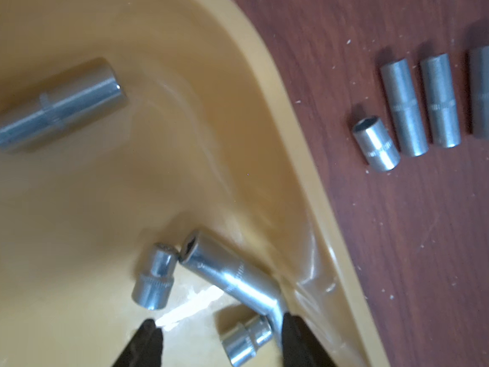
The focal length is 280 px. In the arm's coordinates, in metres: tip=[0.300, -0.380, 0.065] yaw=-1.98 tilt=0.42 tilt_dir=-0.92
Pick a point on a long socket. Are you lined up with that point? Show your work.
Long socket: pixel (229, 276)
Where the gripper would land: (210, 270)
Offset right in the picture ≈ 0.008 m
Offset up in the picture ≈ -0.004 m
Picture right, in the arm's axes = (cos(yaw), sin(yaw)) = (cos(-1.98), sin(-1.98)) = (-0.398, -0.917)
Picture up, in the arm's axes = (-sin(yaw), cos(yaw)) = (0.917, -0.398)
Move = offset right × picture right + offset up × picture up = 0.008 × (-0.398, -0.917) + (-0.004) × (0.917, -0.398) = (-0.007, -0.006) m
New position = tip + move = (0.300, -0.380) + (-0.007, -0.006) = (0.293, -0.386) m
Length of the move = √((-0.007)² + (-0.006)²) = 0.009 m
Lined up (within 0.02 m)? 0.009 < 0.02, so yes
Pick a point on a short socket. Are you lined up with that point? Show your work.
Short socket: pixel (246, 340)
Where the gripper would land: (210, 270)
Offset right in the picture ≈ 0.017 m
Offset up in the picture ≈ -0.035 m
Picture right, in the arm's axes = (cos(yaw), sin(yaw)) = (cos(-1.98), sin(-1.98)) = (-0.398, -0.917)
Picture up, in the arm's axes = (-sin(yaw), cos(yaw)) = (0.917, -0.398)
Move = offset right × picture right + offset up × picture up = 0.017 × (-0.398, -0.917) + (-0.035) × (0.917, -0.398) = (-0.039, -0.002) m
New position = tip + move = (0.300, -0.380) + (-0.039, -0.002) = (0.261, -0.382) m
Length of the move = √((-0.039)² + (-0.002)²) = 0.039 m
Lined up (within 0.02 m)? 0.039 ≥ 0.02, so no
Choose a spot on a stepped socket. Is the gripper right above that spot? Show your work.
Stepped socket: pixel (57, 106)
Where the gripper would land: (210, 270)
Offset right in the picture ≈ -0.059 m
Offset up in the picture ≈ 0.068 m
Picture right, in the arm's axes = (cos(yaw), sin(yaw)) = (cos(-1.98), sin(-1.98)) = (-0.398, -0.917)
Picture up, in the arm's axes = (-sin(yaw), cos(yaw)) = (0.917, -0.398)
Move = offset right × picture right + offset up × picture up = -0.059 × (-0.398, -0.917) + 0.068 × (0.917, -0.398) = (0.086, 0.027) m
New position = tip + move = (0.300, -0.380) + (0.086, 0.027) = (0.386, -0.353) m
Length of the move = √(0.086² + 0.027²) = 0.090 m
Lined up (within 0.02 m)? 0.090 ≥ 0.02, so no
